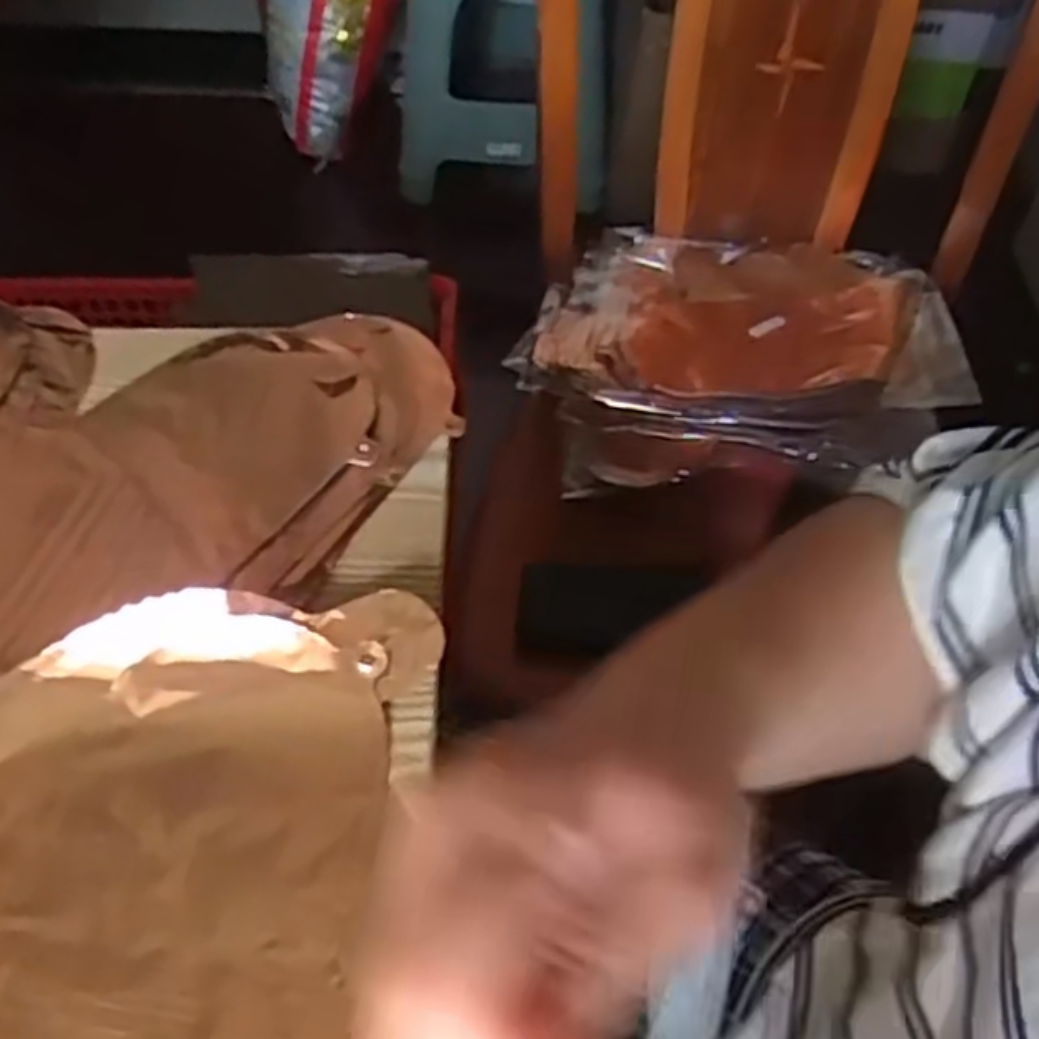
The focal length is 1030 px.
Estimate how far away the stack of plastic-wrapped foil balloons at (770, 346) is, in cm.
88.7
